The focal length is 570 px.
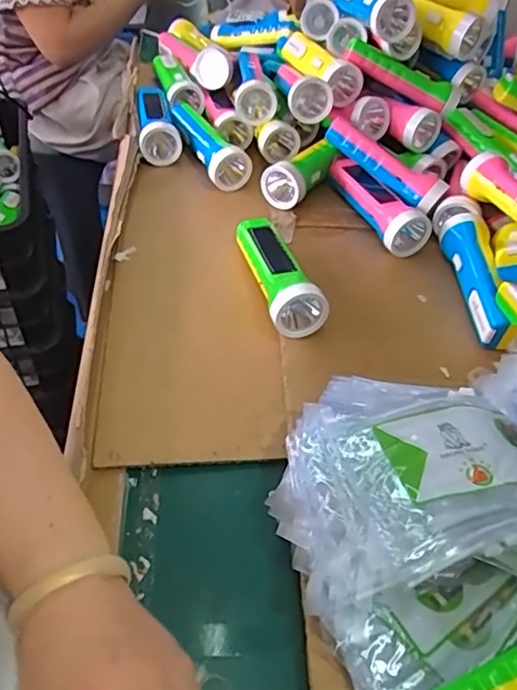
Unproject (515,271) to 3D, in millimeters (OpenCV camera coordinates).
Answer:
(234, -68, 514)

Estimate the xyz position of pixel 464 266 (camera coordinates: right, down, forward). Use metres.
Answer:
(0.221, -0.085, 0.608)

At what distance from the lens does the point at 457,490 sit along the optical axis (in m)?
0.37

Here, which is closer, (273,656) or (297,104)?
(273,656)

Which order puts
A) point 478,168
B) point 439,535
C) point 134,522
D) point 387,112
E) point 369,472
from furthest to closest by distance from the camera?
point 387,112 → point 478,168 → point 134,522 → point 369,472 → point 439,535

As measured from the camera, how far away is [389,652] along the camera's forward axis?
0.35 m

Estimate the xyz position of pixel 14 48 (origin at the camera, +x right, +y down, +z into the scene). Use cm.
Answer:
(-46.1, -56.2, 105.5)

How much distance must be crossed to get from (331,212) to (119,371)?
329mm

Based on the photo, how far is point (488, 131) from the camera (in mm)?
751

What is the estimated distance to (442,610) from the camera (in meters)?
0.36

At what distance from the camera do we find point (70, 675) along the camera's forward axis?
266mm

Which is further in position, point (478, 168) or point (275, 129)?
point (275, 129)

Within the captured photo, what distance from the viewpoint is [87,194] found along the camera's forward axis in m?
1.27

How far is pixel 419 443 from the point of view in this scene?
40.8 cm

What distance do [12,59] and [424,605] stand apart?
3.790 ft

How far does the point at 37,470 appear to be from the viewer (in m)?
0.34

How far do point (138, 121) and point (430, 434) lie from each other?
58.5 centimetres

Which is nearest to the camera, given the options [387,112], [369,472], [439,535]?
[439,535]

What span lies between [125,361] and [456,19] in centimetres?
59.3

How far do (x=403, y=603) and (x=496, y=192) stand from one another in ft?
1.50

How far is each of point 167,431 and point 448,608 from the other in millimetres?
246

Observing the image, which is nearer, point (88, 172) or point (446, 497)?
point (446, 497)

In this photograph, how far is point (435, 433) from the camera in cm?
41.2
